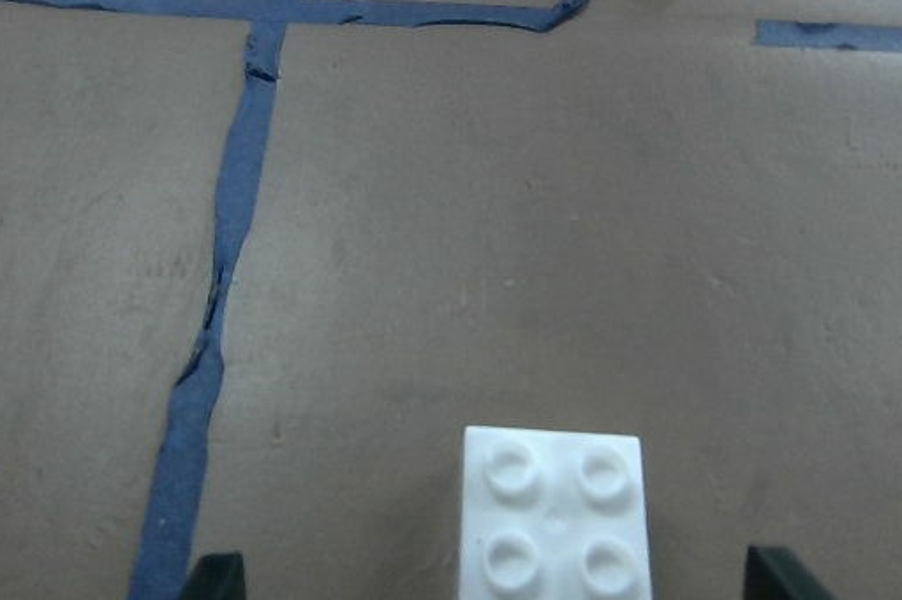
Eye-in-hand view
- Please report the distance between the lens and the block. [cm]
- approx. 14.1 centimeters
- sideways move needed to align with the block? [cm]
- 1.0 centimeters right
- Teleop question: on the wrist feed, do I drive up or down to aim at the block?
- up
